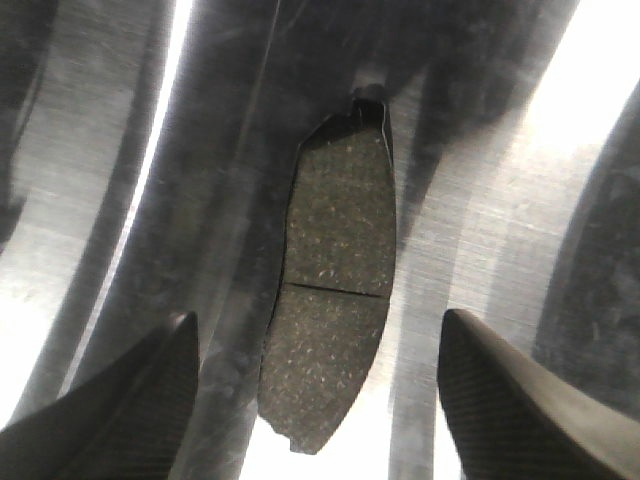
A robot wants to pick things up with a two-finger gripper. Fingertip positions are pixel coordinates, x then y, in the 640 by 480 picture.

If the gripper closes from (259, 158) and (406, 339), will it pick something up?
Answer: Yes

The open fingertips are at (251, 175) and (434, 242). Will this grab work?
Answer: Yes

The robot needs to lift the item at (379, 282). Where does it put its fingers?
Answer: [[247, 265], [416, 295]]

